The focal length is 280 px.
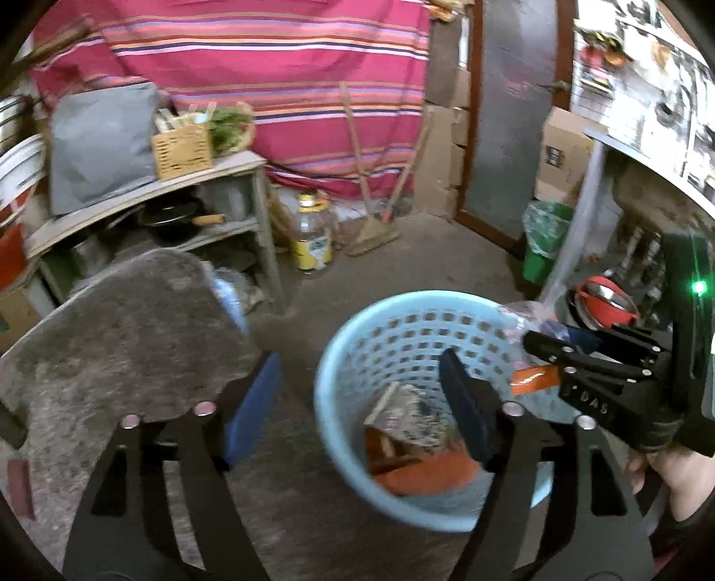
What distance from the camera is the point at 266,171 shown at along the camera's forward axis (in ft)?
3.49

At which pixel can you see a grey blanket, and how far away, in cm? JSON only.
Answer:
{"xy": [125, 331], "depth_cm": 24.5}

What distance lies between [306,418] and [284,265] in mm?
1046

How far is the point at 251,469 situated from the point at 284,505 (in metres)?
0.04

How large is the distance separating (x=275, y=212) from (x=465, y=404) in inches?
42.95

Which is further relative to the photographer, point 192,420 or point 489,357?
point 489,357

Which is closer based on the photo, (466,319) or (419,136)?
(466,319)

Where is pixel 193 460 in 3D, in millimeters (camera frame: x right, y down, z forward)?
(-39, 42, 48)

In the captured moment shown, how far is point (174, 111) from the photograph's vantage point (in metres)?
0.68

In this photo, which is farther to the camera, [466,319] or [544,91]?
[544,91]

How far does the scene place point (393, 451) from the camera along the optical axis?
0.31m

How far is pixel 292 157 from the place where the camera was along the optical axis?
1087 millimetres

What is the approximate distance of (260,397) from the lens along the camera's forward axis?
0.282 ft

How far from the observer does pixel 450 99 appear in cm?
124.6

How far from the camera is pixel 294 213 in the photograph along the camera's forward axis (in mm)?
1081

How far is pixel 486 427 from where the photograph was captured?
6.6cm

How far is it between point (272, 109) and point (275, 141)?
0.14 meters

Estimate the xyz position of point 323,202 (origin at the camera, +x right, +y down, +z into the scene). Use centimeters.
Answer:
(-13.1, -32.0, 103.0)
